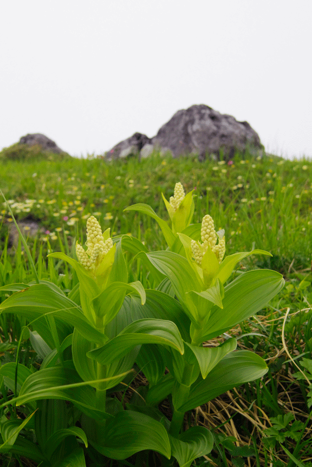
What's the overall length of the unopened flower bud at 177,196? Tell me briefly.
It comes to about 6 centimetres.
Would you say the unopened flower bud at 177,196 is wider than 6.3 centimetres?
No.
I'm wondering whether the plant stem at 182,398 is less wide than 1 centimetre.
No.
